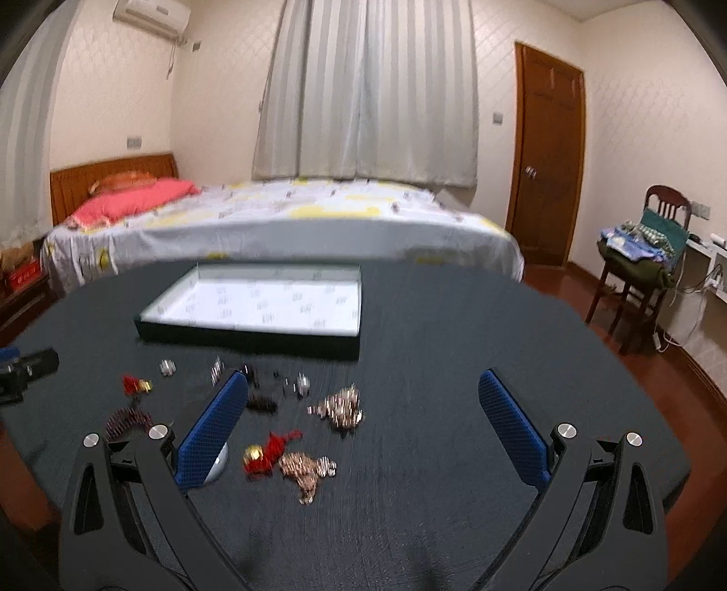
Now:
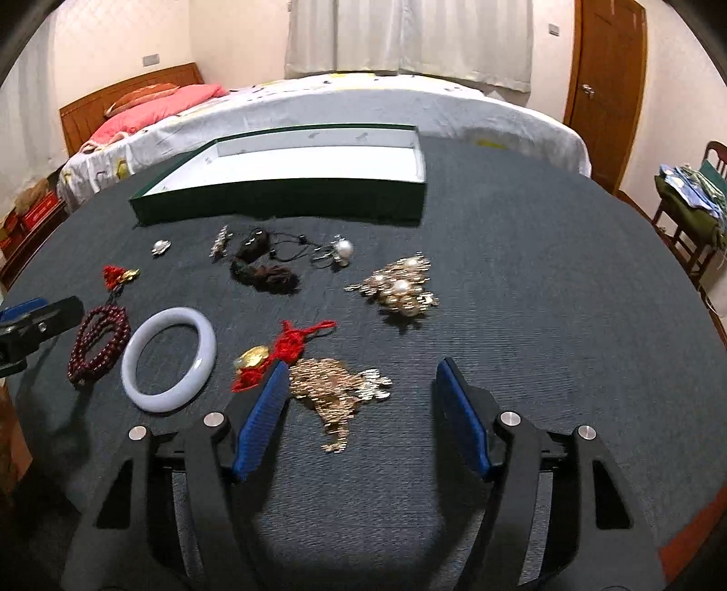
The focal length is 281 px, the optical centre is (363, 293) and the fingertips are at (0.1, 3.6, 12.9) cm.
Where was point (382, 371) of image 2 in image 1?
[331, 459]
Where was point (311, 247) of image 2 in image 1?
[283, 380]
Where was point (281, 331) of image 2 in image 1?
[269, 438]
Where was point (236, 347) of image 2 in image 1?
[240, 445]
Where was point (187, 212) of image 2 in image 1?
[183, 339]
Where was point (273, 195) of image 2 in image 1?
[252, 339]
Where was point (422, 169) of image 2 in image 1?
[358, 318]
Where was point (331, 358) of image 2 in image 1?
[301, 452]
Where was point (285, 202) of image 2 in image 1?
[261, 343]
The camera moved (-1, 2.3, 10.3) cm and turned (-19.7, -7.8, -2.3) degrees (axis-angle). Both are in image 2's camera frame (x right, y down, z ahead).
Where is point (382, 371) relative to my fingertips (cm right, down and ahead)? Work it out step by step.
Same point in image 1: (331, 459)
Lens distortion: too large to triangulate
Estimated depth: about 13.2 cm
Right of the camera = (x - centre x) * depth / focal length = (382 - 363) * 13.2 / 281 = 0.9 cm
Down from the camera = (y - centre y) * depth / focal length = (371 - 293) * 13.2 / 281 = 3.7 cm
From the fingertips = (right, down, depth) - fingertips = (0.9, 3.7, 13.2) - (0.1, 3.6, 12.9) = (0.8, 0.1, 0.3) cm
Would the fingertips close on that exact spot? yes
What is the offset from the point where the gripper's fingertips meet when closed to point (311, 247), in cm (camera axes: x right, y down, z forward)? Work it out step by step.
Same point in image 1: (283, 380)
Lens distortion: too large to triangulate
Estimated depth: about 20.0 cm
Right of the camera: about -3.8 cm
Down from the camera: about -3.4 cm
From the fingertips = (right, down, depth) - fingertips = (-3.8, -3.4, 20.0) - (0.1, 3.6, 12.9) = (-3.9, -7.0, 7.1) cm
Would the fingertips close on that exact spot? no
